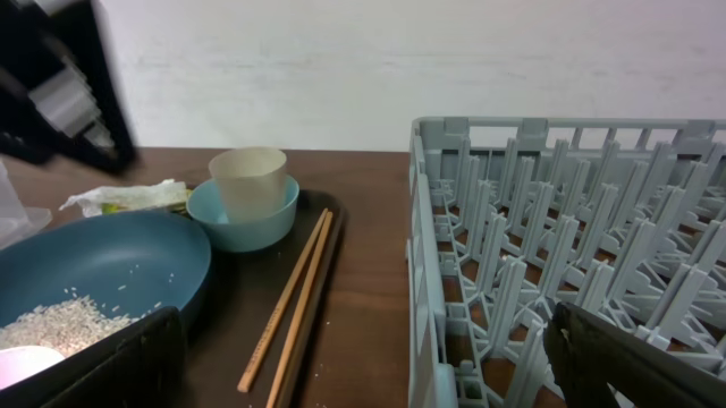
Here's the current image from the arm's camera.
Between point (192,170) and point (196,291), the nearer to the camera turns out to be point (196,291).
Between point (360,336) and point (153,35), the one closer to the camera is point (360,336).
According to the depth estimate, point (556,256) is 28.4 centimeters from the camera.
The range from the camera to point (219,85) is 59.1 centimeters.
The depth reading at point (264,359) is 27.2 centimeters.
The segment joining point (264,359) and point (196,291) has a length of 7.1 centimeters.
